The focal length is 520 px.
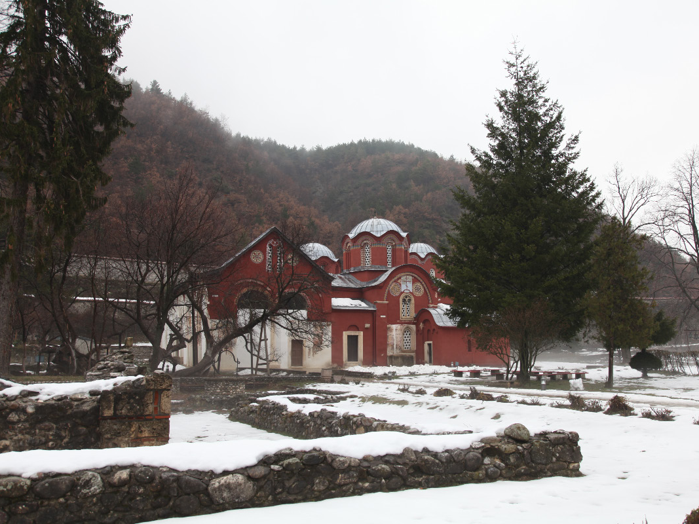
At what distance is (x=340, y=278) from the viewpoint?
37.4 m

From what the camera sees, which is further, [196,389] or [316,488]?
[196,389]

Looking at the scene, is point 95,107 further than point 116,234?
No

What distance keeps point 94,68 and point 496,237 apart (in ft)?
48.8

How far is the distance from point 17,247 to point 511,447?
13330mm

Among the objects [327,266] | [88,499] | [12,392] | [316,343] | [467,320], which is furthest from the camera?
[327,266]

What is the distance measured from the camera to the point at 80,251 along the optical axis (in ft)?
75.6

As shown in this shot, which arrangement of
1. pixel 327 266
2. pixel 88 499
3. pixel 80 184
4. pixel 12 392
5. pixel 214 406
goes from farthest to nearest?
pixel 327 266, pixel 214 406, pixel 80 184, pixel 12 392, pixel 88 499

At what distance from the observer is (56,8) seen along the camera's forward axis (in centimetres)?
1436

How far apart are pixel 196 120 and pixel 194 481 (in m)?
81.2

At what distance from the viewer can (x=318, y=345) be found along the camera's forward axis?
26124 mm

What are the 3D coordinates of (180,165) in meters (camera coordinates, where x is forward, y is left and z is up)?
(67.82, 21.75, 12.45)

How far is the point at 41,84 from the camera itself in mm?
14222

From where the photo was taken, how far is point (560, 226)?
20377 mm

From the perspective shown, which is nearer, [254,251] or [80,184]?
[80,184]

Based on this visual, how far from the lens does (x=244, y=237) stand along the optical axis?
43938mm

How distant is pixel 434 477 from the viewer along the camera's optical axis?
203 inches

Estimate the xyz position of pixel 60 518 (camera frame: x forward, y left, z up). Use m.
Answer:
(3.94, 2.15, -1.91)

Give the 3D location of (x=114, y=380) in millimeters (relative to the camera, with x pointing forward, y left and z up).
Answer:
(8086, 3592, -1822)

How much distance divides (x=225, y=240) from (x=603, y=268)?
79.4 ft

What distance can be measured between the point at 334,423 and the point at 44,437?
179 inches

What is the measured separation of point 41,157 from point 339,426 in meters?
11.0

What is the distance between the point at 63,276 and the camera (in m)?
19.0
